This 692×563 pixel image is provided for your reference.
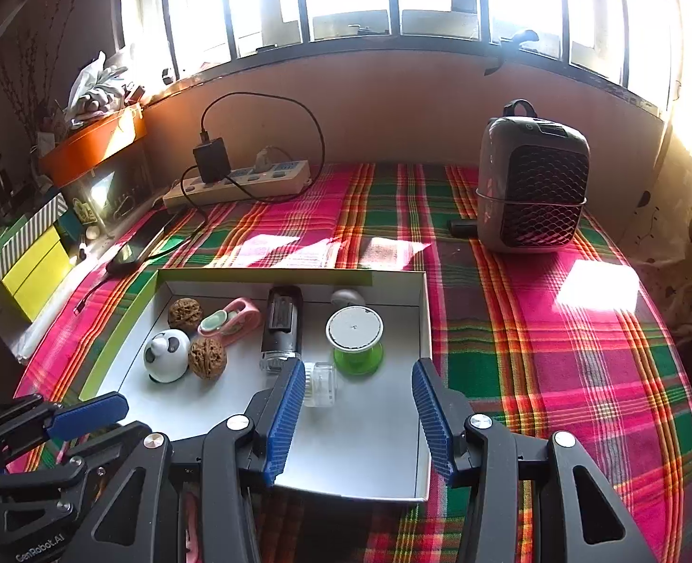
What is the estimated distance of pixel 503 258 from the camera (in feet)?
0.835

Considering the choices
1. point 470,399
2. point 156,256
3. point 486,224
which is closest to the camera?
point 470,399

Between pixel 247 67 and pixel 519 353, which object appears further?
pixel 247 67

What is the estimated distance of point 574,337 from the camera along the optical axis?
0.178 metres

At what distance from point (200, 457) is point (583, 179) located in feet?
1.040

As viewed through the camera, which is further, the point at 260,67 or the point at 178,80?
the point at 178,80

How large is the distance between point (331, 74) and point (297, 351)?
415 millimetres

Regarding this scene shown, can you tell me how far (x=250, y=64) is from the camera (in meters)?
0.378

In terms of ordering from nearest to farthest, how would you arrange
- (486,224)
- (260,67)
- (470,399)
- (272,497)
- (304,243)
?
(272,497)
(470,399)
(486,224)
(304,243)
(260,67)

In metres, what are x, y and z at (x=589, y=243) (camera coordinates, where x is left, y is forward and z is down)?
(-0.295, 0.264, -0.050)

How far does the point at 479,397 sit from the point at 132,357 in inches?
10.78

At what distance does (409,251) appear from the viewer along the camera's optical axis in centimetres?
27.2

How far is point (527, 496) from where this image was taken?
0.107 m

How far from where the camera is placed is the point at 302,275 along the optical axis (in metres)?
0.215

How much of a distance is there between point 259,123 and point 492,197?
413mm

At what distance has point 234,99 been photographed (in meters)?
0.420

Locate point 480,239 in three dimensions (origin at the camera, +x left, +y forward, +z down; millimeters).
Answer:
(-131, 263, -42)

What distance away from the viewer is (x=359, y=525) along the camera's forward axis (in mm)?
113

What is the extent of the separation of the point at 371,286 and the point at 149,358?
0.179 meters

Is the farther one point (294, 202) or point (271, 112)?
point (271, 112)

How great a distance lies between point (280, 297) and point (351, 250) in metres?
0.095

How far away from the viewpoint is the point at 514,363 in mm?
173

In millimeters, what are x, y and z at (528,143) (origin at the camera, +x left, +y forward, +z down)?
(-144, 182, -112)
